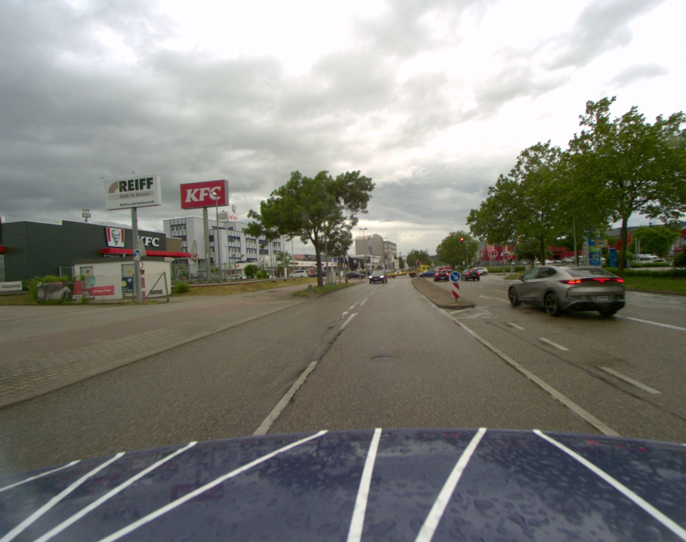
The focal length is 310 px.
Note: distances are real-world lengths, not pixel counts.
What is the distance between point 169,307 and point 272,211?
29.7 ft

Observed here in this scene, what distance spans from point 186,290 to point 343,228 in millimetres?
14737

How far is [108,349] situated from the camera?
7.37 m

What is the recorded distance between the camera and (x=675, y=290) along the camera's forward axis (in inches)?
531

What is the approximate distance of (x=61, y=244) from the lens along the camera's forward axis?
2825cm

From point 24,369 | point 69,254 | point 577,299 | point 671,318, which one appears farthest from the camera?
point 69,254

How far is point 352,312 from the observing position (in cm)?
1287

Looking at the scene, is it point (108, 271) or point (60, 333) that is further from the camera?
point (108, 271)

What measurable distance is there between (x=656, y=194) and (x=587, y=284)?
17.6m

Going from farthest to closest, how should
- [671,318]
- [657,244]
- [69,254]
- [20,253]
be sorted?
[657,244]
[69,254]
[20,253]
[671,318]

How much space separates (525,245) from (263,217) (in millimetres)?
60023

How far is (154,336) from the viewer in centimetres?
872

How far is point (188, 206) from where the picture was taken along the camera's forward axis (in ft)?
131

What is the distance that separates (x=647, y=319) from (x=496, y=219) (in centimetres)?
2575

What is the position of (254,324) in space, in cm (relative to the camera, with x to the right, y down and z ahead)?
(-284, 177, 1067)

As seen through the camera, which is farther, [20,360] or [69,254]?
[69,254]

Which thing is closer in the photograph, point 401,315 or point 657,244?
point 401,315

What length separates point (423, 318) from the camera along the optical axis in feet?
34.3

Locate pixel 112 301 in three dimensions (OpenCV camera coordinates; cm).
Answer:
(-1424, 192, 2134)

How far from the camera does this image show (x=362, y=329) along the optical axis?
8.87 meters

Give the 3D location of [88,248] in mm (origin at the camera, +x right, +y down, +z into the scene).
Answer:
(-21937, -1984, 30094)

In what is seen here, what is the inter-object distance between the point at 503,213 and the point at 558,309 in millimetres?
24042

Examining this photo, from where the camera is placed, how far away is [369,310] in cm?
1285
